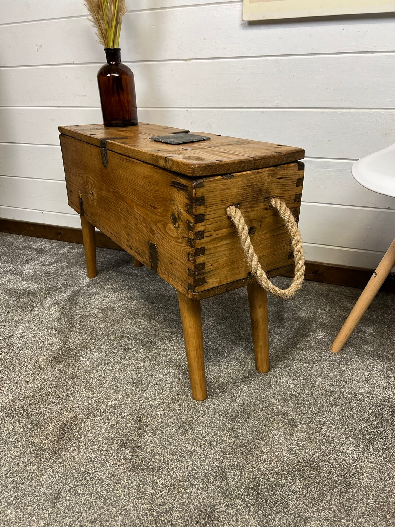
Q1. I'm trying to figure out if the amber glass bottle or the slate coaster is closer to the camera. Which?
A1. The slate coaster is closest.

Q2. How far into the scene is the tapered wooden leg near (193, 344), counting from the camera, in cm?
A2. Roughly 99.1cm.

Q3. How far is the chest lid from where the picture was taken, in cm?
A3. Its depth is about 94.7cm.

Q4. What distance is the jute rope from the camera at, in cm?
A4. It's roughly 89.3cm from the lens.

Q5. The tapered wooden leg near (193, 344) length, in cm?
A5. Around 19.9cm, longest side.

